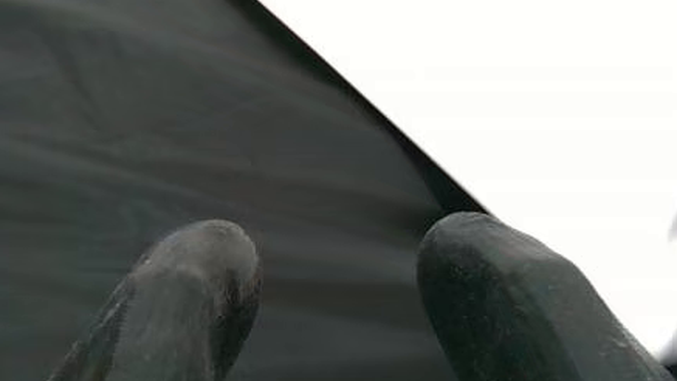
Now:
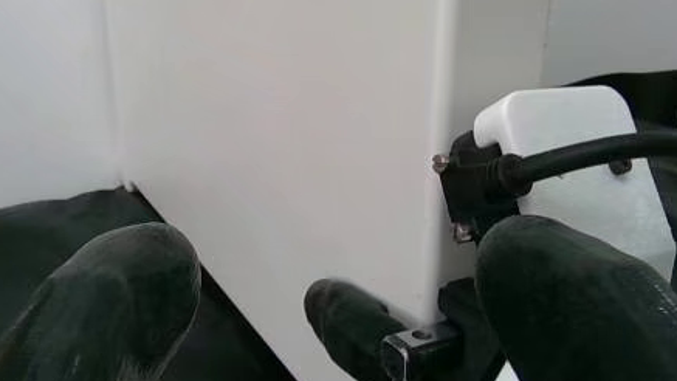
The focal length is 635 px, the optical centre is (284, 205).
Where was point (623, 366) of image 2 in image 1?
on the gripper
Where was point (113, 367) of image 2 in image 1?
on the gripper
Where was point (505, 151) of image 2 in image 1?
out of view
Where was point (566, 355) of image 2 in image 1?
on the gripper
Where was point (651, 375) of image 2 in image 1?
on the gripper
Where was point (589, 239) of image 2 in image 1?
on the gripper
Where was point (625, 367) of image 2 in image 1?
on the gripper
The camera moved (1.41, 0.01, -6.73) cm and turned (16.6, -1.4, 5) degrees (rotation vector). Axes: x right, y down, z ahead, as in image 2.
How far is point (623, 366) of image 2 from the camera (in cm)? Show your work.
Same point in image 1: it moves with the camera, so can't triangulate
Depth ~ 6.7 cm
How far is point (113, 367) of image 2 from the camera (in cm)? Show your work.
Same point in image 1: it moves with the camera, so can't triangulate
Depth ~ 6.7 cm
